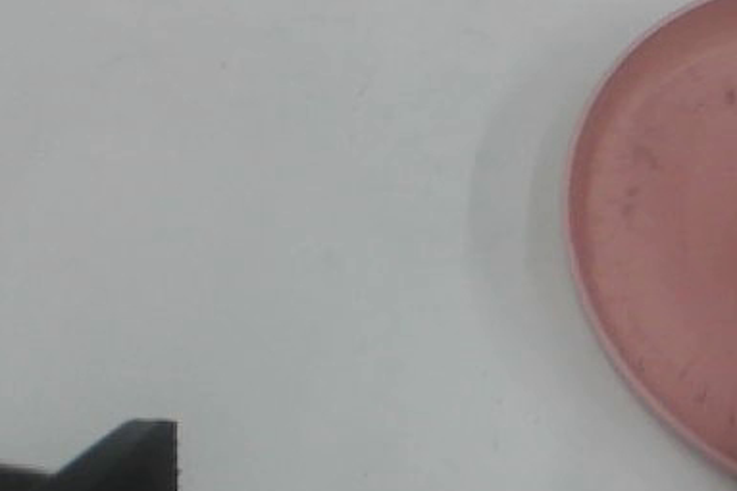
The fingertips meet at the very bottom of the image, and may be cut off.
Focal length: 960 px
the pink plate @ <712, 235> sideways distance from gripper = Right by 9.8 centimetres
the pink plate @ <712, 235> approach depth from the jaw tips = 22.6 centimetres
